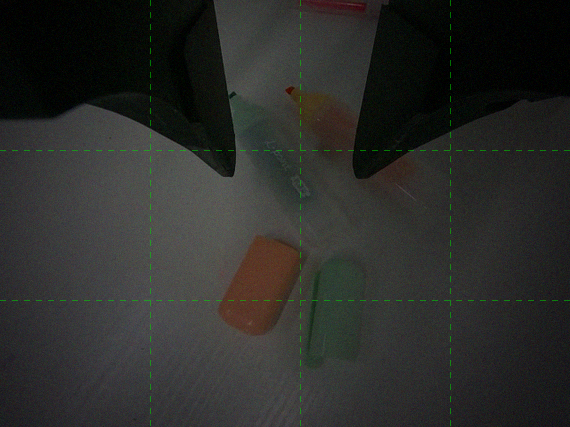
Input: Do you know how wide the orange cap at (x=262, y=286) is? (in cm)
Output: Roughly 2.6 centimeters
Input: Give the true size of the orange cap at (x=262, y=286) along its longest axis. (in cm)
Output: Roughly 4.1 centimeters
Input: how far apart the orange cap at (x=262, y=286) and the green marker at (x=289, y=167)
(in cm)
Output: Roughly 6.1 centimeters
